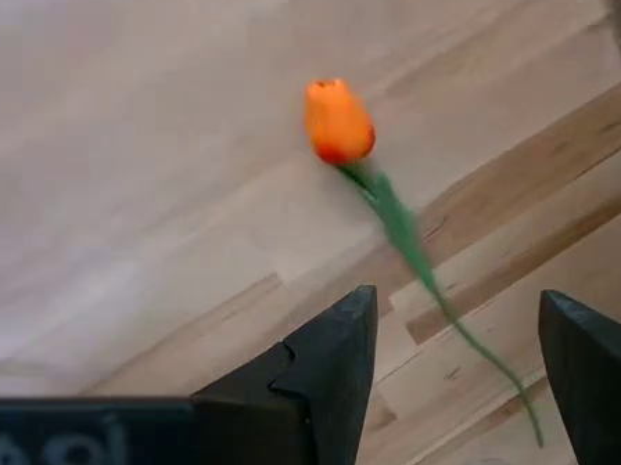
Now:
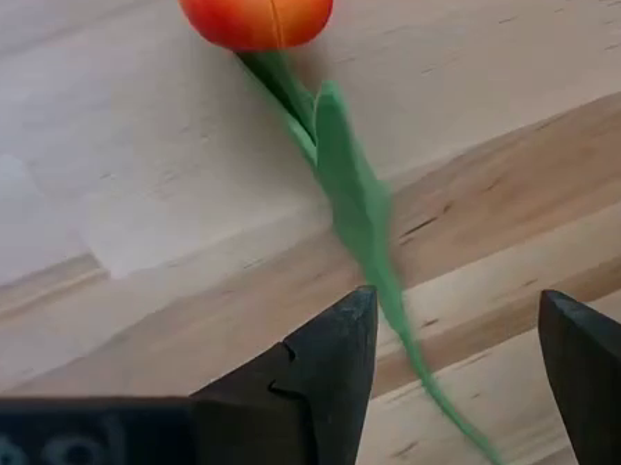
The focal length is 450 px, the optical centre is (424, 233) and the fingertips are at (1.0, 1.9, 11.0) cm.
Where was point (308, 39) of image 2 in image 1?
[367, 153]
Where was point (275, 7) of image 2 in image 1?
[352, 144]
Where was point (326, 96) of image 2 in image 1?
[380, 178]
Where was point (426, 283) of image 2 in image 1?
[443, 263]
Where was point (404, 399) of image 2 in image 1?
[445, 338]
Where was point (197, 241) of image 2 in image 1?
[326, 255]
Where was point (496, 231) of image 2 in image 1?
[478, 226]
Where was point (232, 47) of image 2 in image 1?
[334, 164]
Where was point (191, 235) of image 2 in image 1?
[323, 252]
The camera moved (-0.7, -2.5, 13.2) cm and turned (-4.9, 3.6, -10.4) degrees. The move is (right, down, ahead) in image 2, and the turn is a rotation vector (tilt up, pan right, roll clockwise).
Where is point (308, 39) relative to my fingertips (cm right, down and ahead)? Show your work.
In image 1: (367, 153)
Lens distortion: small
Without the rotation = (367, 153) rotated by (4.9, -3.6, 10.4) degrees = (356, 100)
Disparity in y = 100 - 39 = 61 px
Pixels from centre = 100 - 233 = -133 px
Depth = (focal length * move down - pixels from centre * move ahead) / disparity = (450 * (-2.5) - (-133) * 13.2) / 61 = (-1125 - (-1755.6)) / 61 = 630.6 / 61 = 10.3 cm
Right of the camera = (x - centre x) * depth / focal length = (308 - 424) * 10.3 / 450 = -2.7 cm
Down from the camera = (y - centre y) * depth / focal length = (39 - 233) * 10.3 / 450 = -4.4 cm
From the fingertips = (right, down, depth) - fingertips = (-2.7, -4.4, 10.3) - (1.0, 1.9, 11.0) = (-3.7, -6.3, -0.7) cm
Is that point where the fingertips would close? no
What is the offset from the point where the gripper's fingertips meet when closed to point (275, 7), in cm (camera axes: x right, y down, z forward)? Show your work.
In image 1: (352, 144)
Lens distortion: small
Without the rotation = (352, 144) rotated by (4.9, -3.6, 10.4) degrees = (342, 88)
Disparity in y = 88 - 7 = 81 px
Pixels from centre = 88 - 233 = -145 px
Depth = (focal length * move down - pixels from centre * move ahead) / disparity = (450 * (-2.5) - (-145) * 13.2) / 81 = (-1125 - (-1914)) / 81 = 789 / 81 = 9.7 cm
Right of the camera = (x - centre x) * depth / focal length = (275 - 424) * 9.7 / 450 = -3.2 cm
Down from the camera = (y - centre y) * depth / focal length = (7 - 233) * 9.7 / 450 = -4.9 cm
From the fingertips = (right, down, depth) - fingertips = (-3.2, -4.9, 9.7) - (1.0, 1.9, 11.0) = (-4.2, -6.8, -1.3) cm
Is that point where the fingertips would close? no
